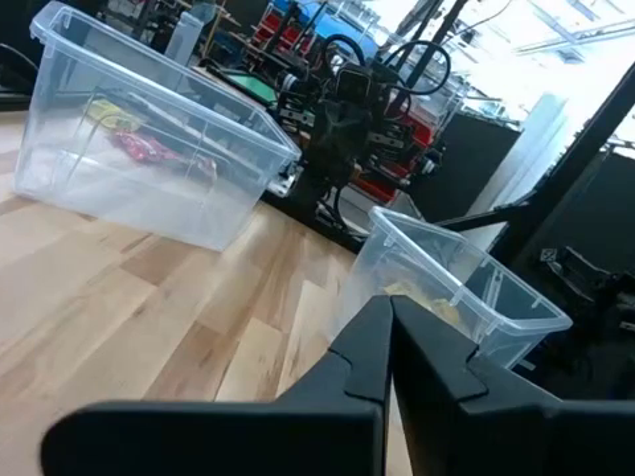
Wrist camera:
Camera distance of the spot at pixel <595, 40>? 425.3cm
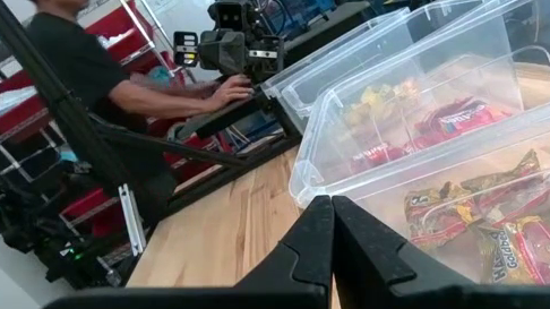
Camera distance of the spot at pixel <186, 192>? 83.2cm
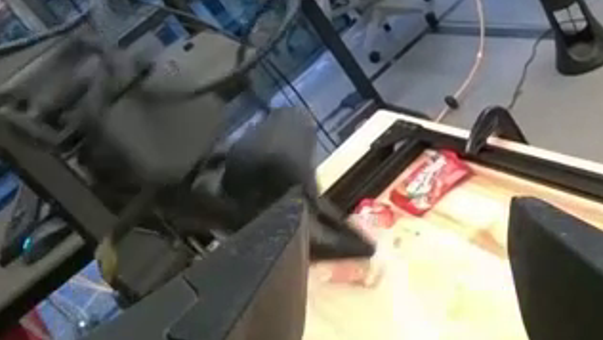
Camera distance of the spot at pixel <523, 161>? 66.2cm
